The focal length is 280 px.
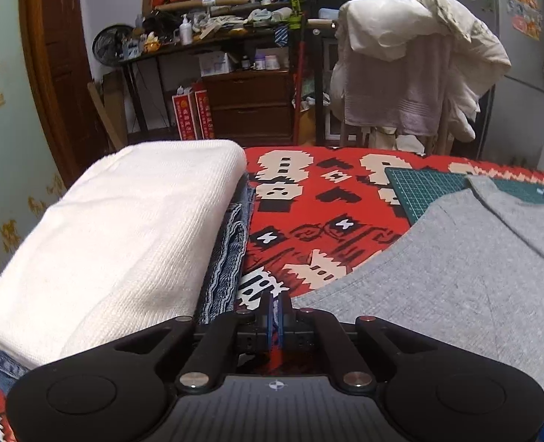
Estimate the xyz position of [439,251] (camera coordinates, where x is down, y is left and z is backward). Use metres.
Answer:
(0.023, -0.132, -0.189)

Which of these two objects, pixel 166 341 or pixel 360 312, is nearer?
pixel 166 341

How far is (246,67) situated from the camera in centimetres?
144.1

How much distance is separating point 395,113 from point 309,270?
0.71 metres

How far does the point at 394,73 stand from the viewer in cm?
63.4

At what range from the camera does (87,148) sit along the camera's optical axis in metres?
1.82

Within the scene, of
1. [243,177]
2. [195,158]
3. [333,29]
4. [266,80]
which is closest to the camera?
[195,158]

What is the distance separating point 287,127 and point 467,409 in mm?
1574

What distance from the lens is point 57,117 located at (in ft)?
3.25

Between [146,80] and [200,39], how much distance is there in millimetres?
784

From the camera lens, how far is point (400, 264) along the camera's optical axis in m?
0.19

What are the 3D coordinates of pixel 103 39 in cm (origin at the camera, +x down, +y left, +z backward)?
(-134.4, 123.0, -141.1)

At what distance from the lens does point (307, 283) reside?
18.6cm

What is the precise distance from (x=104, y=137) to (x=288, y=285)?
94.52 inches

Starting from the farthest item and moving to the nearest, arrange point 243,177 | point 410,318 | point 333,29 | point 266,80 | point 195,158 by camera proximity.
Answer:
point 266,80
point 333,29
point 243,177
point 195,158
point 410,318

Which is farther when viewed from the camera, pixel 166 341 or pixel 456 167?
pixel 456 167

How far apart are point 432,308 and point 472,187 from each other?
0.603 ft

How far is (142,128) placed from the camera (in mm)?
1846

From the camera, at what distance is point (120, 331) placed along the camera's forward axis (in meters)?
0.09

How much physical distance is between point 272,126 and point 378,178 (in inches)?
52.27

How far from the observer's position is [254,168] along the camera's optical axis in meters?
0.33

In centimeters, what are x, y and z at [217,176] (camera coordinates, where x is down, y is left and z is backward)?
(-2.9, 3.5, -17.6)

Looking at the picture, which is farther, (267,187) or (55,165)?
(55,165)
